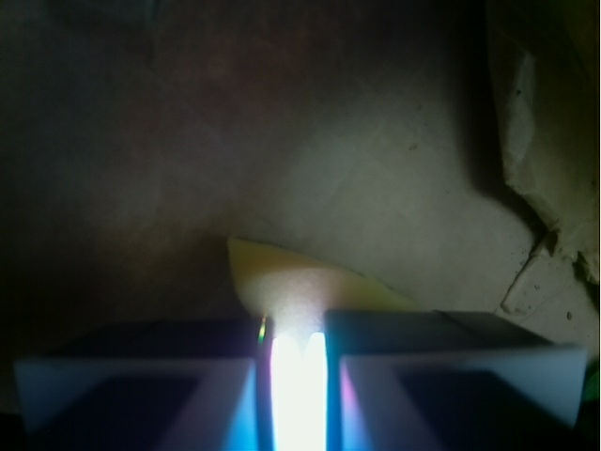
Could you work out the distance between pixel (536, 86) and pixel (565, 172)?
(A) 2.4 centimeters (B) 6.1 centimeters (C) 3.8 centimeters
A
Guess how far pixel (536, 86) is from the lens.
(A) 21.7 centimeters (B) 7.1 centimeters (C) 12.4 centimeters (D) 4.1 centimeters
B
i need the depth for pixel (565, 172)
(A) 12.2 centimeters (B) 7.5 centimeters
B
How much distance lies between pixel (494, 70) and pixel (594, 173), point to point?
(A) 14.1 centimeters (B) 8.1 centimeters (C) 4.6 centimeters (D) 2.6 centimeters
C
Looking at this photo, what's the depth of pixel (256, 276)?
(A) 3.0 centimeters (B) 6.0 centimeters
B
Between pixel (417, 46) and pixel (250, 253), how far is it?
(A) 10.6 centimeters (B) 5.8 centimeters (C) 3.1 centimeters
B
